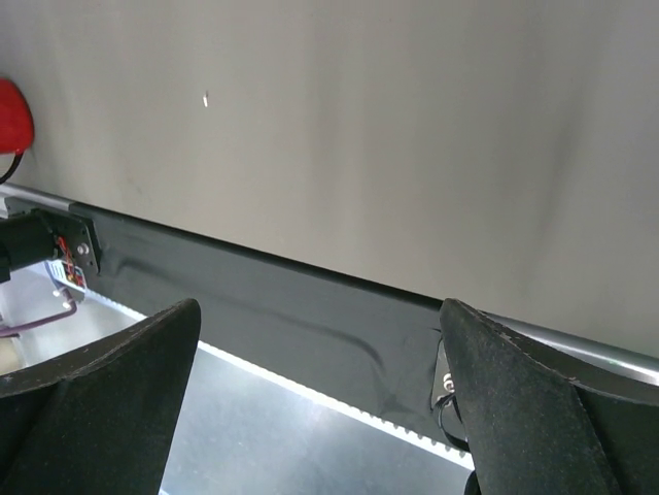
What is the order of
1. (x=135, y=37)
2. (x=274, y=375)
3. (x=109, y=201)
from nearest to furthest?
(x=135, y=37) → (x=274, y=375) → (x=109, y=201)

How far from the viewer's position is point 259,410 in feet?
1.39

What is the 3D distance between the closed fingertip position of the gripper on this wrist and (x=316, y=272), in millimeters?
171

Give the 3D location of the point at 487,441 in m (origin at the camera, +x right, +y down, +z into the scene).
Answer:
(0.042, 0.051, 0.107)

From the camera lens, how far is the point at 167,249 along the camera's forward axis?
0.41m

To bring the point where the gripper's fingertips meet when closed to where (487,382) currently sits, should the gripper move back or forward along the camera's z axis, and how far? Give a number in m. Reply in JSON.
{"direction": "back", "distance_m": 0.042}

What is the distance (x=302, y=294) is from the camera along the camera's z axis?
33.2cm

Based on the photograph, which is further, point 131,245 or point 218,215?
point 131,245

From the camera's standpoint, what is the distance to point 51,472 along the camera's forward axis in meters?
0.07

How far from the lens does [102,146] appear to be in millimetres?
406

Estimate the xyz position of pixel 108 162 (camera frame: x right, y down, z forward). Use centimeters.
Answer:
(-22.7, -9.1, 41.2)

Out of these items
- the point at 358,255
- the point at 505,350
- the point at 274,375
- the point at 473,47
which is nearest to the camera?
the point at 505,350

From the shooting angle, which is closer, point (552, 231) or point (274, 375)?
point (552, 231)

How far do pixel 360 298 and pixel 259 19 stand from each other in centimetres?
20.4

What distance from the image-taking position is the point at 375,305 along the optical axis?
298mm

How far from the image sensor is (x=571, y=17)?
18.2cm

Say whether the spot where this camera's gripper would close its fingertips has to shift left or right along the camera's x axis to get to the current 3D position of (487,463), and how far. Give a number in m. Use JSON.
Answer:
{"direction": "right", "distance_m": 0.046}

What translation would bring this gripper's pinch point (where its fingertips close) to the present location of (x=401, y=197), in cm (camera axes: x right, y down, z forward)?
(5.0, -5.4, 11.0)

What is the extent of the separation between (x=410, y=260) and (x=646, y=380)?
5.74 inches

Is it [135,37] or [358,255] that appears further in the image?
[135,37]

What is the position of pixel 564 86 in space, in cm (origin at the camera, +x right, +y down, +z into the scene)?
(11.4, -8.0, 19.3)

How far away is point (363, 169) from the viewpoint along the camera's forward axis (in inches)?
10.43

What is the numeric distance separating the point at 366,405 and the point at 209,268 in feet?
0.62

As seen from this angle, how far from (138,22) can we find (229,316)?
26.2 centimetres

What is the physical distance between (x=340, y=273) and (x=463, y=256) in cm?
9.6

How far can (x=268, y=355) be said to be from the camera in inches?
15.04

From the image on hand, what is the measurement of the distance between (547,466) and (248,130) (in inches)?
11.01
